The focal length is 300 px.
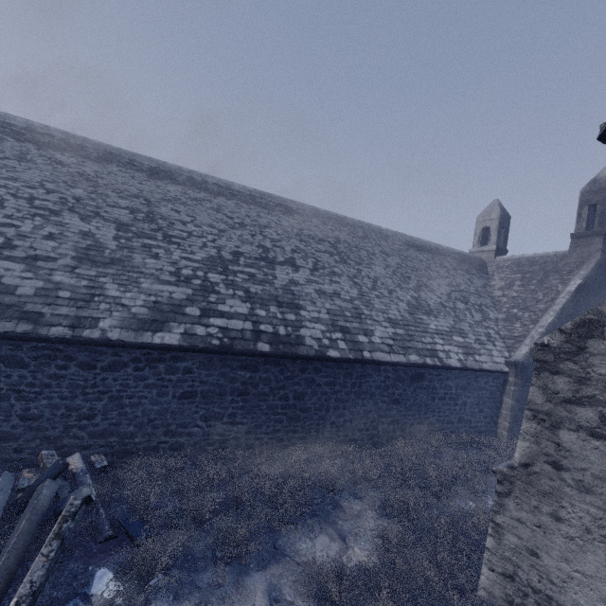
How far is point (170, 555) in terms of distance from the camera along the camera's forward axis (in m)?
4.16

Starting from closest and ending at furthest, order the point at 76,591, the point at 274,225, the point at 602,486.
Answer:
the point at 602,486
the point at 76,591
the point at 274,225

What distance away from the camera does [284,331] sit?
8.25m

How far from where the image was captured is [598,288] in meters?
14.1

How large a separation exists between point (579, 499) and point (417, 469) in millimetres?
4941

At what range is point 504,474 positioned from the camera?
14.4ft

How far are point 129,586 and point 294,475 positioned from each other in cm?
370

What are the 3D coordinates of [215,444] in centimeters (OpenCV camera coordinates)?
(-211, 341, 730)

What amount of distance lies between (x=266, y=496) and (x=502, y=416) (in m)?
10.0

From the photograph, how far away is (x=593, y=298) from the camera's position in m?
13.9

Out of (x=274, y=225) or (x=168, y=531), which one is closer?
(x=168, y=531)

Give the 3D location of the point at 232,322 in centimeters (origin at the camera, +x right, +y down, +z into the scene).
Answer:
(-181, 50, 775)

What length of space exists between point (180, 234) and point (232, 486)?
726cm

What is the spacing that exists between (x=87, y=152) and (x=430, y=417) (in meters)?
15.2

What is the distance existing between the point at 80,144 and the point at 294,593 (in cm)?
1433

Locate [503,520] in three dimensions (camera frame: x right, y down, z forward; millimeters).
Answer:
(2853, 3096, 4316)

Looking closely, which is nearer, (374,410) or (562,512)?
(562,512)

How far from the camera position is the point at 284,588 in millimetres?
4414

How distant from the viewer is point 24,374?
18.9ft

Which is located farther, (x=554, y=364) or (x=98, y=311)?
(x=98, y=311)

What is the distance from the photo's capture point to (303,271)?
10.7 metres

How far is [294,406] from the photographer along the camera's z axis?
8.12 meters

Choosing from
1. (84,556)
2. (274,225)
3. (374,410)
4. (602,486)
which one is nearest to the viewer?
(602,486)
